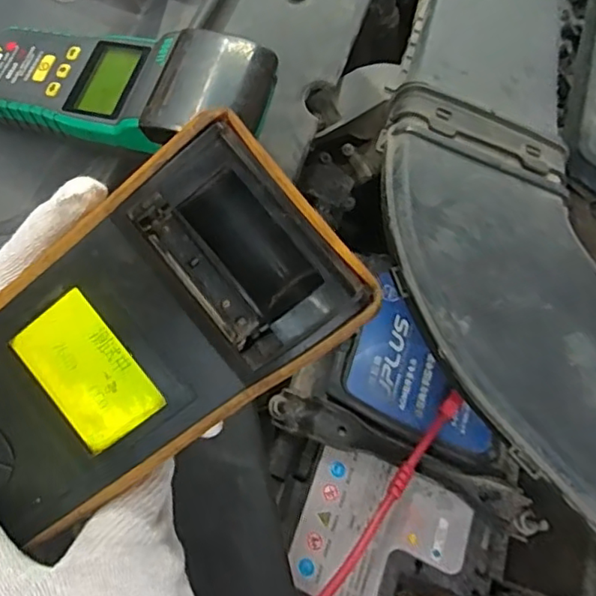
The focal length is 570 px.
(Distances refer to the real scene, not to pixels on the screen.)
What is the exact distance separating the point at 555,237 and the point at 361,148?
0.24 m

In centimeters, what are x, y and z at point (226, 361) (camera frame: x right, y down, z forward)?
(-3.1, 2.4, 23.6)

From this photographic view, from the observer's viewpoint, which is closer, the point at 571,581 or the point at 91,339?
the point at 91,339

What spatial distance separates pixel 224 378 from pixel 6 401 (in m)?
0.10

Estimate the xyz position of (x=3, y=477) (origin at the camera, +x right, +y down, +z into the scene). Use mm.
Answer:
(-135, 81, 254)

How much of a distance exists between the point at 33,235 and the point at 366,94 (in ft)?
1.13

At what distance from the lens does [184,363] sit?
0.782 ft

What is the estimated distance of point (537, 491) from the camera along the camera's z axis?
566mm

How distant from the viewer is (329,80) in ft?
1.59

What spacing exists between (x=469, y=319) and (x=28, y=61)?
1.179ft

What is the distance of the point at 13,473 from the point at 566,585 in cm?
42.8

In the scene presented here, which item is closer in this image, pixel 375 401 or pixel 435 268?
pixel 435 268

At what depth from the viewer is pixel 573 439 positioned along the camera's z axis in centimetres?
40.7

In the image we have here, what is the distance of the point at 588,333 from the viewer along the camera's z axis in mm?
431

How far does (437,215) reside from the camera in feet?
1.40

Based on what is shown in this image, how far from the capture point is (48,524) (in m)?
0.26

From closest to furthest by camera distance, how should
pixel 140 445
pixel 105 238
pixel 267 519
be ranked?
pixel 105 238 → pixel 140 445 → pixel 267 519

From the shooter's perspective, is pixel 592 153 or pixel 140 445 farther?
pixel 592 153

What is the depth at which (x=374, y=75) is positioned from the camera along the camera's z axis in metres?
0.50

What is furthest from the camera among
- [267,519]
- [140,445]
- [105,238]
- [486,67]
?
[486,67]

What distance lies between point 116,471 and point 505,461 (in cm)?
35.4

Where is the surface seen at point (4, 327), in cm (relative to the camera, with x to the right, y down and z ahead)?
(-12.8, 1.4, 23.3)

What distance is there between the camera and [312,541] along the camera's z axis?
1.481 feet
